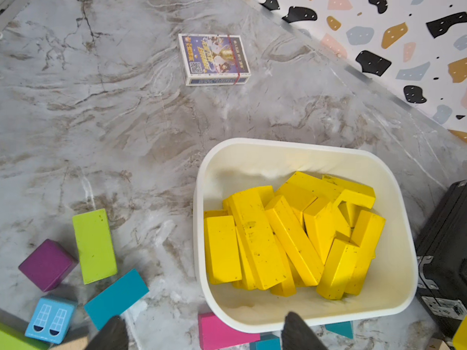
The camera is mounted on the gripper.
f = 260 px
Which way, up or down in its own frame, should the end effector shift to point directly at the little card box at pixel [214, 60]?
Up

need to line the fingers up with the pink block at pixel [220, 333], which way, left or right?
Right

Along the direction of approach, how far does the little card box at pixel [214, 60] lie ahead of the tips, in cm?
28.4 centimeters

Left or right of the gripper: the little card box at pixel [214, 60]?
Right

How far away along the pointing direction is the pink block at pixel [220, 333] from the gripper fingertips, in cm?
9.6 centimeters

